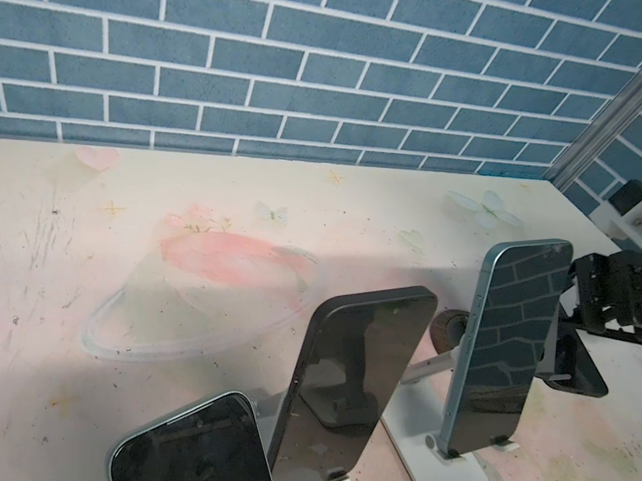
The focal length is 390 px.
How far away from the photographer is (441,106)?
0.707 metres

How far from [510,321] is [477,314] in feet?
0.094

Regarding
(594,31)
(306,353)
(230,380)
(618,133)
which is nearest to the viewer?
(306,353)

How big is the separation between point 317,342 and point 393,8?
497 mm

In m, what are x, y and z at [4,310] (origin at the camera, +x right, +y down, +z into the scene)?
(-0.269, 0.054, 0.276)

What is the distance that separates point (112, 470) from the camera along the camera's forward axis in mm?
130

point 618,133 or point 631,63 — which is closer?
point 631,63

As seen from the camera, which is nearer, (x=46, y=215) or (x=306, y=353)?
(x=306, y=353)

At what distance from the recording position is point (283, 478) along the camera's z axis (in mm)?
234

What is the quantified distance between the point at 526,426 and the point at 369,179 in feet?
1.197

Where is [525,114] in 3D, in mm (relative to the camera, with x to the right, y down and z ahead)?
(315, -185, 789)

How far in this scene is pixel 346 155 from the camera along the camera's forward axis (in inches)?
27.43

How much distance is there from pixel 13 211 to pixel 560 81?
2.657 feet

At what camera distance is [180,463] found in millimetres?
148

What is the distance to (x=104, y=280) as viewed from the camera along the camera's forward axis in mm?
338

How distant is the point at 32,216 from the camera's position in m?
0.355

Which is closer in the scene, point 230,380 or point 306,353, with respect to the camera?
point 306,353

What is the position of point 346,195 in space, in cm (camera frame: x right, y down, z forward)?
(2.8, -5.5, 59.9)

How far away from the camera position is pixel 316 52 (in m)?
0.558

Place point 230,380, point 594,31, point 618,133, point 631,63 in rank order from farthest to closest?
point 618,133 > point 631,63 > point 594,31 > point 230,380

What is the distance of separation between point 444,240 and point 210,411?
1.624 feet

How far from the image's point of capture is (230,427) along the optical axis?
166mm

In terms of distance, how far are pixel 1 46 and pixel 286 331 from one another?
0.436 m
